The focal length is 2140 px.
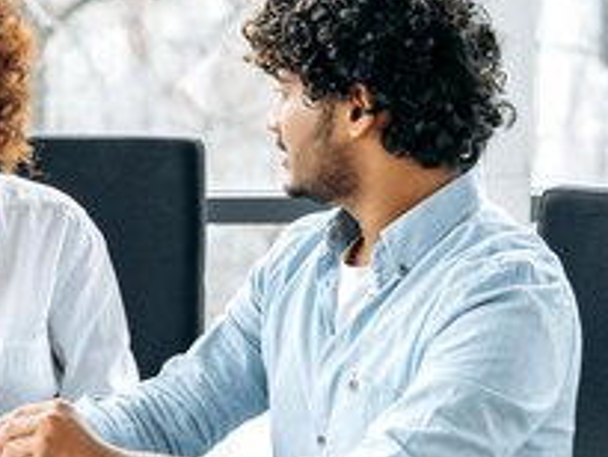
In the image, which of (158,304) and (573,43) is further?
(573,43)

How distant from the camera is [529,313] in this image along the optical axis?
6.78 feet

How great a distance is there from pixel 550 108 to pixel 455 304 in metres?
1.92

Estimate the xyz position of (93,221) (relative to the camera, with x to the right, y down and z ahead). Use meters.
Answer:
(-0.31, -0.01, 3.11)

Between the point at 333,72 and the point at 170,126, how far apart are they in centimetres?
177

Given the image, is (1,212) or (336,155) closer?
(336,155)

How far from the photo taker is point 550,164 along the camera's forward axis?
3.98m

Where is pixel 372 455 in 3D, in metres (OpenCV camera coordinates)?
(0.06, 0.21, 1.97)

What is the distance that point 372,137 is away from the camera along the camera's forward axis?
2268 mm

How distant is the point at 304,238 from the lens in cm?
242

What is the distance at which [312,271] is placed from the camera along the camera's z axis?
7.69ft

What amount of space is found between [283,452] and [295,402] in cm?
7

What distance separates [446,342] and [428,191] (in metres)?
0.24

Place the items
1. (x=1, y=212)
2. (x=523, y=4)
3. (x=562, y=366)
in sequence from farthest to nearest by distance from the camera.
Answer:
1. (x=523, y=4)
2. (x=1, y=212)
3. (x=562, y=366)

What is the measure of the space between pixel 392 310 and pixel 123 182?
1.00 meters

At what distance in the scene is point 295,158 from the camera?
2301 mm

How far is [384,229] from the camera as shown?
2.24 meters

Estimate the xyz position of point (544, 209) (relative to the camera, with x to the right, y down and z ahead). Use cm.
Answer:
(27, -2, 243)

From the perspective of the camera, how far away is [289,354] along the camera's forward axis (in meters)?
2.34

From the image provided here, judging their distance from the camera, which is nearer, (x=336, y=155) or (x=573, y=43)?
(x=336, y=155)

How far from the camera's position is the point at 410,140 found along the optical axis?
2.24 metres

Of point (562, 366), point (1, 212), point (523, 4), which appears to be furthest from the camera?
point (523, 4)

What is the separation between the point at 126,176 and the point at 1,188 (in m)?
0.25
